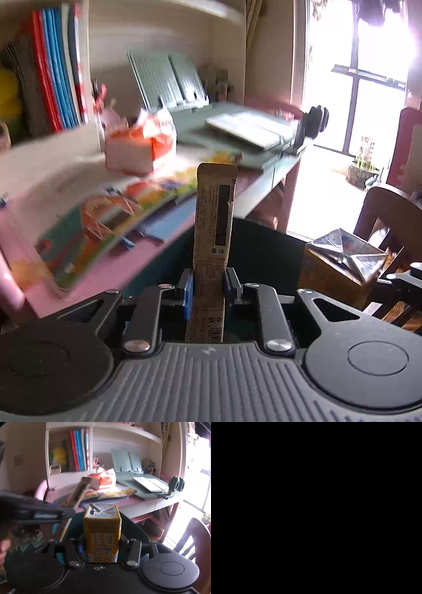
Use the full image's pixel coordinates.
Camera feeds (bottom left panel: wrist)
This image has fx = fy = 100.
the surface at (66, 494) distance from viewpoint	423 mm.
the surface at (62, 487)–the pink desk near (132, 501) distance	404 mm.
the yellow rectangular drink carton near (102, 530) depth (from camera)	100 mm.
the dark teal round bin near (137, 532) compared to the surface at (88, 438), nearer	The dark teal round bin near (137, 532).
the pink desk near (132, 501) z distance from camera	417 mm.
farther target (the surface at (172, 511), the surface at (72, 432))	The surface at (172, 511).
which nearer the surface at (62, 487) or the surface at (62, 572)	The surface at (62, 572).
